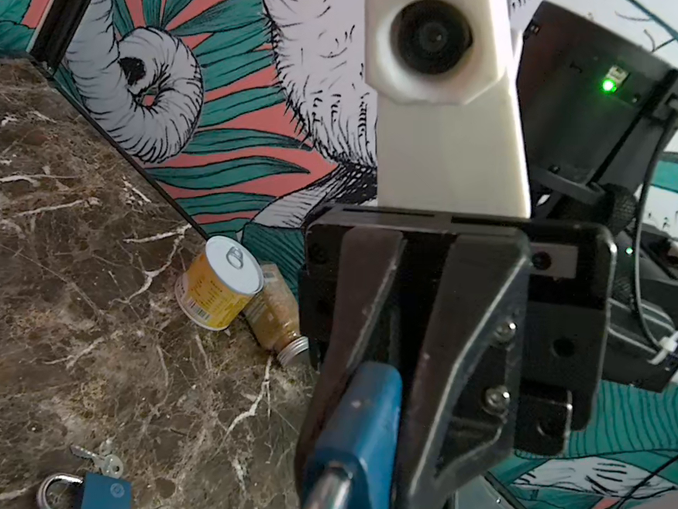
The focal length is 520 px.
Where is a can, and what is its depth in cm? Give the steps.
Position in the image: (218, 284)
Endpoints: (191, 319), (246, 250)
Apparent span = sqrt((246 - 191)**2 + (319 - 250)**2) = 88 px
Real span ~ 9.2 cm
Depth = focal length * real span / apparent span = 520 * 9.2 / 88 = 54.4 cm
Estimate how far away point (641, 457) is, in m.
0.687
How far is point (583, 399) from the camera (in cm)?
16.6
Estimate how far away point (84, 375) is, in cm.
43.1
